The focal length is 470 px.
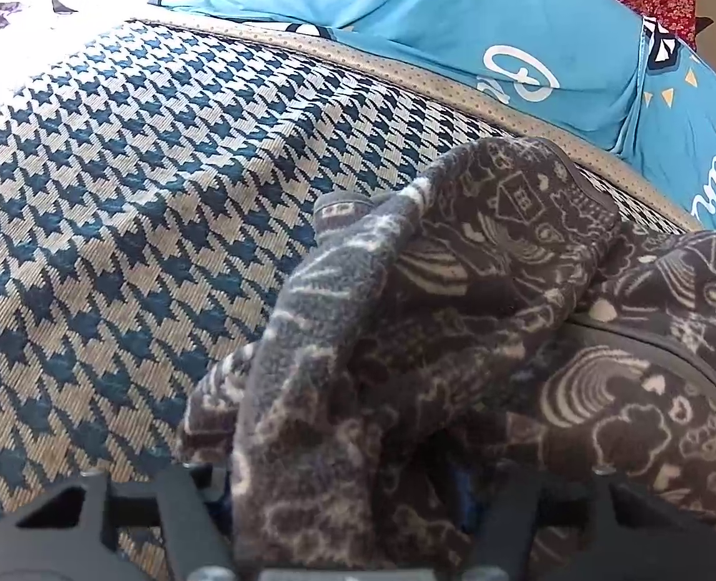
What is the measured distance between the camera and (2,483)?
111 millimetres

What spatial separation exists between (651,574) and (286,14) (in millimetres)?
446

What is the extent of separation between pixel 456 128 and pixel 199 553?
0.358 meters

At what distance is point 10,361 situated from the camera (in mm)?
138

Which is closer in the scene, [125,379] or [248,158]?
[125,379]

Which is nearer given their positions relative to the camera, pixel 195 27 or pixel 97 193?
pixel 97 193

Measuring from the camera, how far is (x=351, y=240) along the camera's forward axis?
0.440ft

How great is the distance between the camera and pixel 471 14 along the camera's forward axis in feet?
1.197

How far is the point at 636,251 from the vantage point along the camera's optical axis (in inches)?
9.37

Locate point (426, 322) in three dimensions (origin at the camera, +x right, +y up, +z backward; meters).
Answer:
(0.024, -0.011, -0.159)

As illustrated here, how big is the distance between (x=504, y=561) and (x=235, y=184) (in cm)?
21.2

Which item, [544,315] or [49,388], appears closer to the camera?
[49,388]

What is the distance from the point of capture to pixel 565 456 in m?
0.152

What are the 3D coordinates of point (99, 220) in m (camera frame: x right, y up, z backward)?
(-0.119, 0.035, -0.190)

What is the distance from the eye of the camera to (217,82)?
29.3cm

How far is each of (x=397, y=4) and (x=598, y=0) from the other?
0.668 feet

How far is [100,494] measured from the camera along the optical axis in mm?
72

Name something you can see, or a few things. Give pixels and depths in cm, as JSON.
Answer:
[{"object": "dark grey fleece garment", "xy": [493, 327], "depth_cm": 16.8}, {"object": "light blue printed sheet", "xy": [462, 9], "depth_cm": 36.2}]
